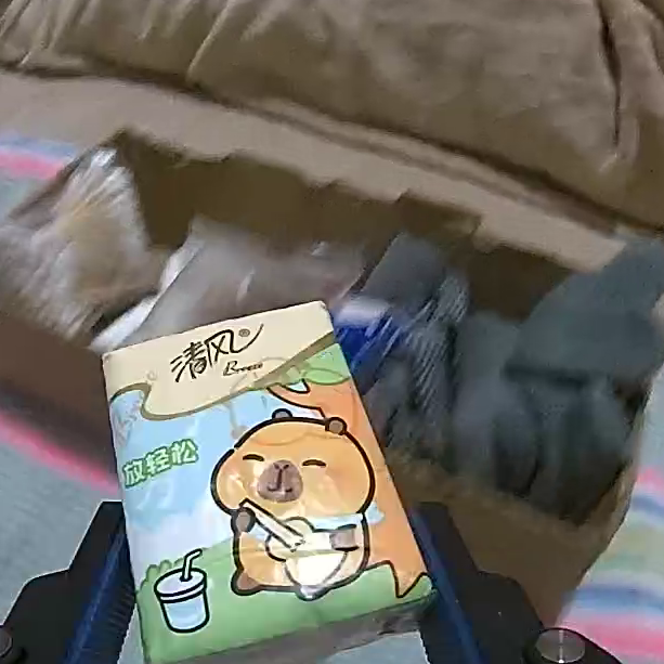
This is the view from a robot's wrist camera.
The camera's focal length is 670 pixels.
How much distance separates the camera from the cartoon bear? Measure in cm.
10.4 cm
Give me the width of the cartoon bear, please. Measure in cm.
2.4 cm
How far does the camera sit from the cardboard box at [284, 207]? Measure in cm.
29.6 cm
How much is the distance from the cardboard box at [284, 207] to the cartoon bear at [290, 491]? Measure in cm.
21.0 cm
